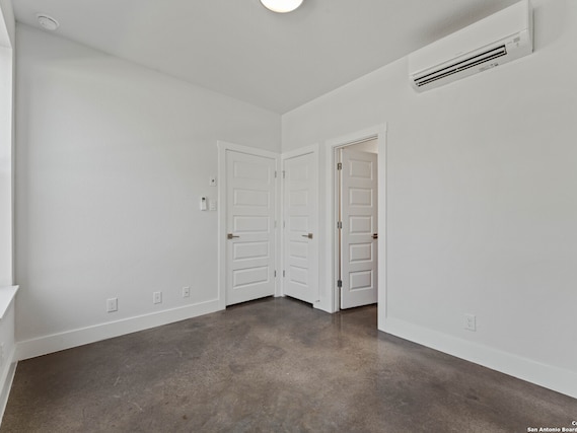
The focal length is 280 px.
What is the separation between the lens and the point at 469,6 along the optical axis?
2.06 meters

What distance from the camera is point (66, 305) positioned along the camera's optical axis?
250 cm

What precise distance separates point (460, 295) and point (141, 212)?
10.4 feet

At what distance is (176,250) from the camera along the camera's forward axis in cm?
318

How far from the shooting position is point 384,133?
9.52 ft

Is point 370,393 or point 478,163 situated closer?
point 370,393

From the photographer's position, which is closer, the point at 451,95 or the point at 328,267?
the point at 451,95

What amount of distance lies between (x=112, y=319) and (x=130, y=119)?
2037 mm

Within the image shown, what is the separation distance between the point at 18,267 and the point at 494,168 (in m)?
3.94

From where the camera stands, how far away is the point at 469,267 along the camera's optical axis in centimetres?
232

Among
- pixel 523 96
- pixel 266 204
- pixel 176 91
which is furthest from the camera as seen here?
pixel 266 204

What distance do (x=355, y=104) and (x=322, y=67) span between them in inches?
22.4

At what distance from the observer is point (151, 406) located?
1.76 metres

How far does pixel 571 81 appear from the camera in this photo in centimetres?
185

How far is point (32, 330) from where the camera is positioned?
2.36 m

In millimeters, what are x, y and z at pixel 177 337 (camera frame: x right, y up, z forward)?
(-1099, -1202, 2754)

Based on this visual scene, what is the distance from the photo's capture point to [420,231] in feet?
8.63

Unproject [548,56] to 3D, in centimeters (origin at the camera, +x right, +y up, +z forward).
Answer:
(183, 113, 193)

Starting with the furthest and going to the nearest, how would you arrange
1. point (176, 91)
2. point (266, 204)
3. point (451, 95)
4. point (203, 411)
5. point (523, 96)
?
point (266, 204) → point (176, 91) → point (451, 95) → point (523, 96) → point (203, 411)

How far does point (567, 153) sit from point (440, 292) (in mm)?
1379

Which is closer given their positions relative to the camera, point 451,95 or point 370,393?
point 370,393

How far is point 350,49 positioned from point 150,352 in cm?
333

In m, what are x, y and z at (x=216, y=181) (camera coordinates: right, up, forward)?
(-0.91, 0.45, 3.50)
